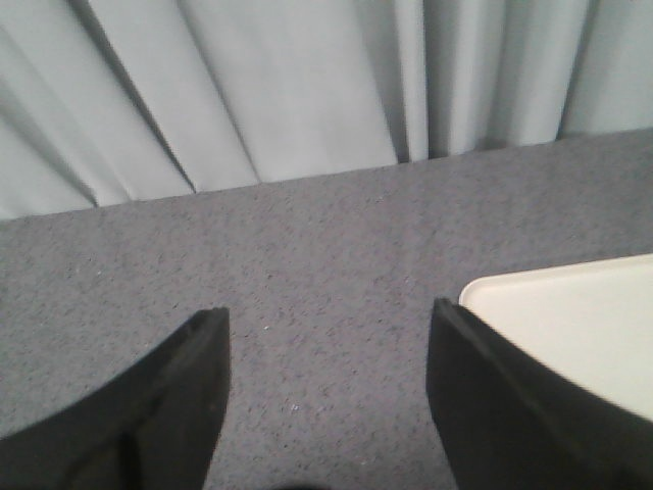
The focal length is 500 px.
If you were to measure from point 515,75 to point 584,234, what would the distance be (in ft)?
0.690

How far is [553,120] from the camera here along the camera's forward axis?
65.8 centimetres

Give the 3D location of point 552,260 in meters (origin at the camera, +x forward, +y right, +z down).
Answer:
(0.546, 0.244, 0.042)

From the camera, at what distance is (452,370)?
0.105 metres

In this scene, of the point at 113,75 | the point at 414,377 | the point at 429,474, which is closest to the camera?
the point at 429,474

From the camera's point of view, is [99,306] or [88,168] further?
[88,168]

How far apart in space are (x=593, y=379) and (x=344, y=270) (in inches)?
10.47

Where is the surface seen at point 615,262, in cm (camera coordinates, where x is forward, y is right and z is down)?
(52.3, 29.9, 4.2)

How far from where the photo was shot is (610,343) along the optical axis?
0.479m

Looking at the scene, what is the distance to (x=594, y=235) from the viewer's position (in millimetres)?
560

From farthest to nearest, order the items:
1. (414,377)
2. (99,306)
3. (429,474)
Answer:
(99,306) > (414,377) > (429,474)

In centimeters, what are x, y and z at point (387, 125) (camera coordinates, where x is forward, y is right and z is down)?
(64.3, 7.7, -12.5)

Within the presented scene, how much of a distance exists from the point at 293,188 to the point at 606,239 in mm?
378

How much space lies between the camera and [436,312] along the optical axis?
11.6 cm

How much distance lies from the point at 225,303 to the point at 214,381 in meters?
0.476

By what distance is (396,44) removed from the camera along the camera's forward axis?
1.875 feet

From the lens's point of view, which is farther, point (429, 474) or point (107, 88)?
point (107, 88)

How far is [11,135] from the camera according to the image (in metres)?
0.594

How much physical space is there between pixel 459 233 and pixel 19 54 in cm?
51.3

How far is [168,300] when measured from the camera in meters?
0.579

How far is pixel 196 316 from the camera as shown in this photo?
0.362ft

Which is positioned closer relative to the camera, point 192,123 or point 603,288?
point 603,288

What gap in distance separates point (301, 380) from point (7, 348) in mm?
341
